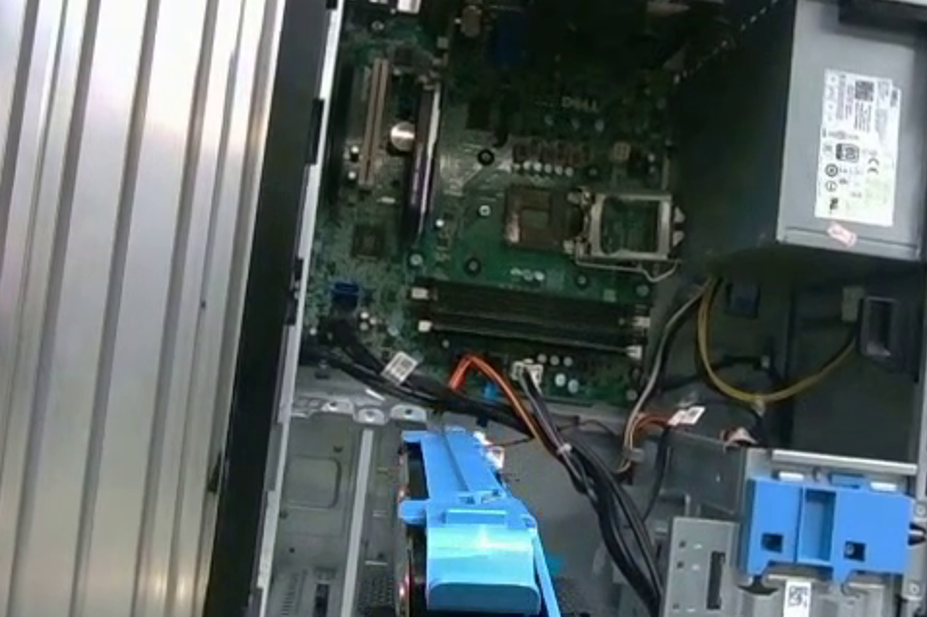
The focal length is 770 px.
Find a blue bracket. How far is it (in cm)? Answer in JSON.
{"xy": [838, 524], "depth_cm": 36.9}
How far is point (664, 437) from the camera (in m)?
0.46
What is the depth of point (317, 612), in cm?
41.8
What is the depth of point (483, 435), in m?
0.47
